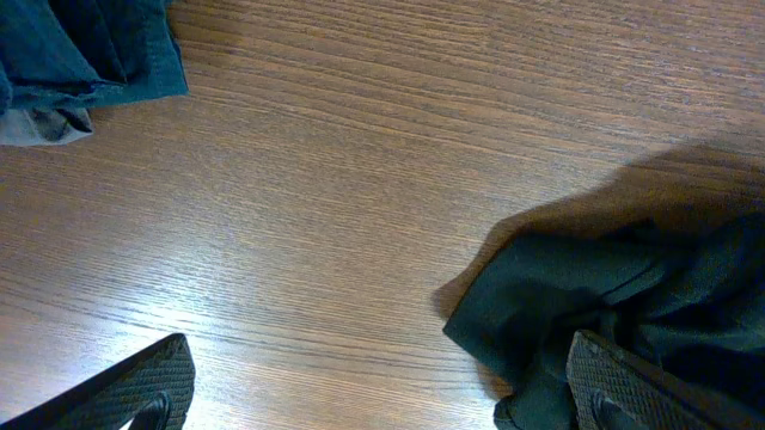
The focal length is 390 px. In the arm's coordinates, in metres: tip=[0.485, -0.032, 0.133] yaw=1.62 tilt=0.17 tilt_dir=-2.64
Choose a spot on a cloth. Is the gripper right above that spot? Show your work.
Cloth: at (652, 287)
Where the gripper would land: (400, 201)
Error right in the image ~ 0.136 m
Error up in the image ~ -0.036 m
Image right, in the arm's axes = (cos(yaw), sin(yaw)) = (cos(1.62), sin(1.62)) = (-0.049, 0.999)
Image up, in the arm's axes = (-sin(yaw), cos(yaw)) = (-0.999, -0.049)
Move = error right * image right + error up * image up = 0.136 * (-0.049, 0.999) + (-0.036) * (-0.999, -0.049) = (0.029, 0.138) m
Target = tip + move = (0.485, -0.032) + (0.029, 0.138) = (0.514, 0.106) m
Length of the move = sqrt(0.029**2 + 0.138**2) = 0.141 m
Lined up (within 0.02 m)? 0.141 >= 0.02, so no
